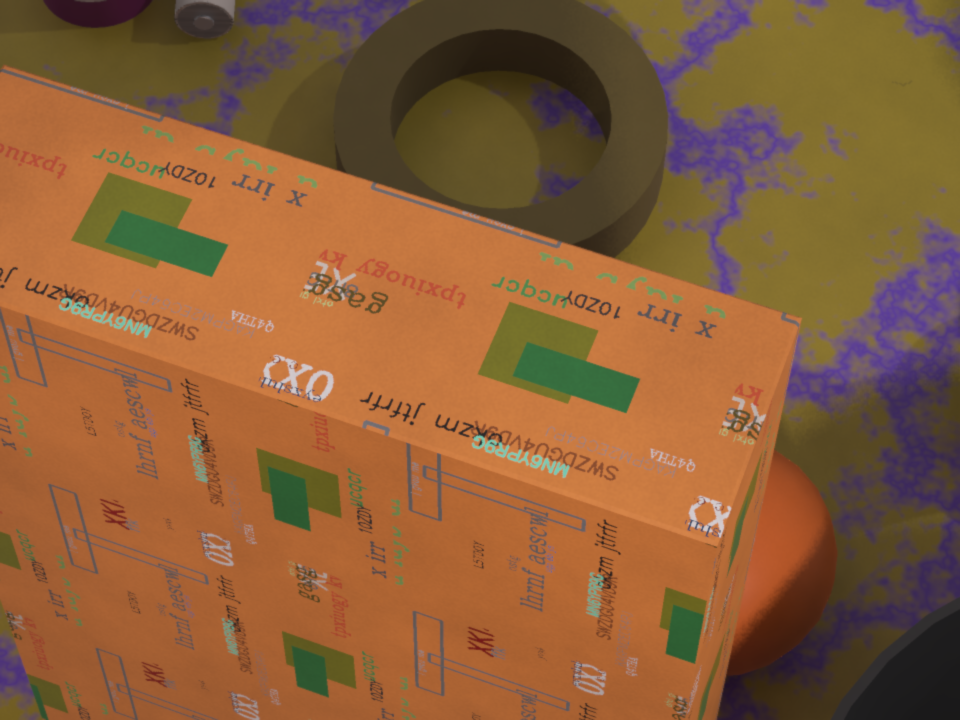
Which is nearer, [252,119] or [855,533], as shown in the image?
[855,533]

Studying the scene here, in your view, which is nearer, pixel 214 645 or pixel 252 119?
pixel 214 645

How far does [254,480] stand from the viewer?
0.583 meters

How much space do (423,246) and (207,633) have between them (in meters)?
0.153

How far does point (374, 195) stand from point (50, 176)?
0.072m

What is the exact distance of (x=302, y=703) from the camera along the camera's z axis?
68.6 centimetres

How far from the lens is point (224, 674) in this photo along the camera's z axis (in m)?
0.689

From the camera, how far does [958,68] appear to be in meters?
0.934

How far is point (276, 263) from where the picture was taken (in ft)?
1.845

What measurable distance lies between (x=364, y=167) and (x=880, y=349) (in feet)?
0.605

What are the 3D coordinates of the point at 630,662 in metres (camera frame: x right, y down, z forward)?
(0.034, 0.069, 0.590)

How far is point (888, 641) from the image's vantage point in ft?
2.684

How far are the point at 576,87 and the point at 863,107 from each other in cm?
10.2

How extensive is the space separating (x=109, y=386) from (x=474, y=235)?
0.284 ft

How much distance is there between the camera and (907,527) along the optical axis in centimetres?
83.9

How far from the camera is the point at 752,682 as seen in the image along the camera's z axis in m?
0.811

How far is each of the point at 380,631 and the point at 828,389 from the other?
281 millimetres

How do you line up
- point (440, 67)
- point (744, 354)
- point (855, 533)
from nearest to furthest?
1. point (744, 354)
2. point (855, 533)
3. point (440, 67)

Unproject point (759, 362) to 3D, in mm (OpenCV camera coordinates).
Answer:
(59, 1, 550)

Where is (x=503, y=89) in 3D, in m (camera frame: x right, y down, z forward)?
(0.008, -0.096, 0.928)

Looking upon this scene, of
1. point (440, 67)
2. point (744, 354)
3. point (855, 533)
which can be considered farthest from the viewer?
point (440, 67)

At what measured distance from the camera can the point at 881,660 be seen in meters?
0.689

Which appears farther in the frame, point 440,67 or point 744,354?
point 440,67
